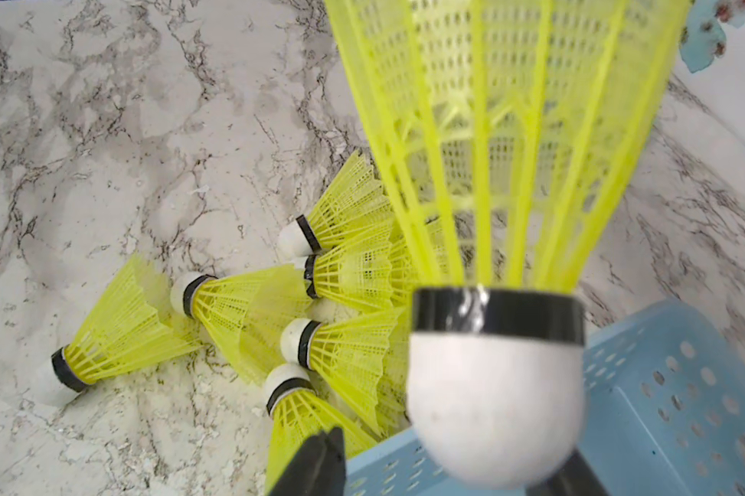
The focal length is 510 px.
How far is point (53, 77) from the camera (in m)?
0.437
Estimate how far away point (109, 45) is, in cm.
47.3
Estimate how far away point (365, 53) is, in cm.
7.9
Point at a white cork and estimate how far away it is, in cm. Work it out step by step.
Pixel: (495, 403)
Opposite edges: (407, 407), (585, 416)
Apparent span = √((585 − 407)² + (416 − 407)²) = 178 px
Physical span ≈ 2.4 cm
Distance = focal length × physical span / apparent span = 510 × 2.4 / 178 = 6.9 cm
